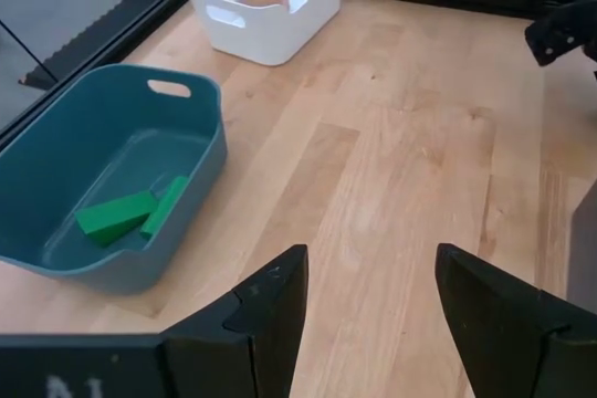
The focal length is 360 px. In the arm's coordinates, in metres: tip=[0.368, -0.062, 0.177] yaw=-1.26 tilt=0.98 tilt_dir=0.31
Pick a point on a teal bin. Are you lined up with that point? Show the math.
Teal bin: pixel (103, 189)
Where the gripper would land if lowered vertically: (350, 379)
Error right in the image ≈ -0.243 m
Error up in the image ≈ 0.169 m
Image right, in the arm's axes = (cos(yaw), sin(yaw)) = (cos(-1.26), sin(-1.26)) = (0.306, -0.952)
Image up, in the arm's axes = (-sin(yaw), cos(yaw)) = (0.952, 0.306)
Move = error right × image right + error up × image up = -0.243 × (0.306, -0.952) + 0.169 × (0.952, 0.306) = (0.087, 0.283) m
New position = tip + move = (0.368, -0.062) + (0.087, 0.283) = (0.455, 0.221) m
Length of the move = √(0.087² + 0.283²) = 0.296 m
Lined up (within 0.02 m)? 0.296 ≥ 0.02, so no
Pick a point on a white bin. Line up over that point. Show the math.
White bin: pixel (271, 20)
Where the gripper would land if lowered vertically: (350, 379)
Error right in the image ≈ -0.086 m
Error up in the image ≈ 0.355 m
Image right, in the arm's axes = (cos(yaw), sin(yaw)) = (cos(-1.26), sin(-1.26)) = (0.306, -0.952)
Image up, in the arm's axes = (-sin(yaw), cos(yaw)) = (0.952, 0.306)
Move = error right × image right + error up × image up = -0.086 × (0.306, -0.952) + 0.355 × (0.952, 0.306) = (0.312, 0.191) m
New position = tip + move = (0.368, -0.062) + (0.312, 0.191) = (0.680, 0.129) m
Length of the move = √(0.312² + 0.191²) = 0.366 m
Lined up to begin with (within 0.02 m)? 0.366 ≥ 0.02, so no
